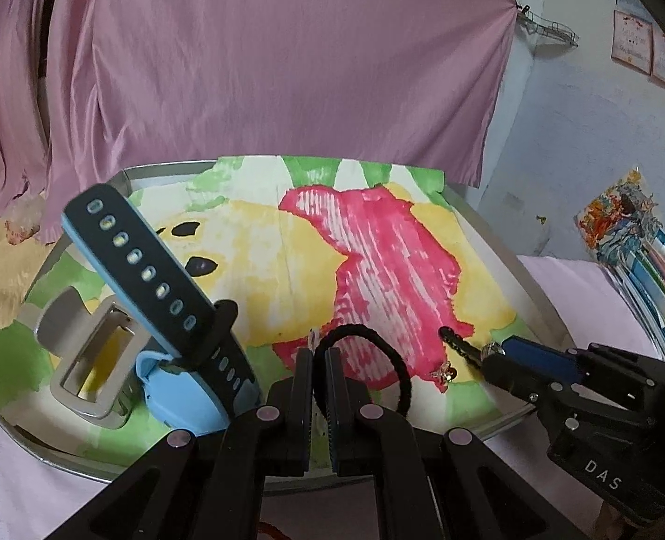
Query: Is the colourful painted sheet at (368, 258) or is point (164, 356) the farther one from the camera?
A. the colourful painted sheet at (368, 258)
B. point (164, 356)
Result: A
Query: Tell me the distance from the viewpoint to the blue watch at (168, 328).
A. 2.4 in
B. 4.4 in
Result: A
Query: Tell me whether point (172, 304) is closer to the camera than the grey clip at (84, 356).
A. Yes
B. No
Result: A
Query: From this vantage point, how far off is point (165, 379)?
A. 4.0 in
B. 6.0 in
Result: A
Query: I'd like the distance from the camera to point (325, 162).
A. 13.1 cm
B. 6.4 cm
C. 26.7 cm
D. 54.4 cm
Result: C
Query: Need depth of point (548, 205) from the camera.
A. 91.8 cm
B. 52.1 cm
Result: A
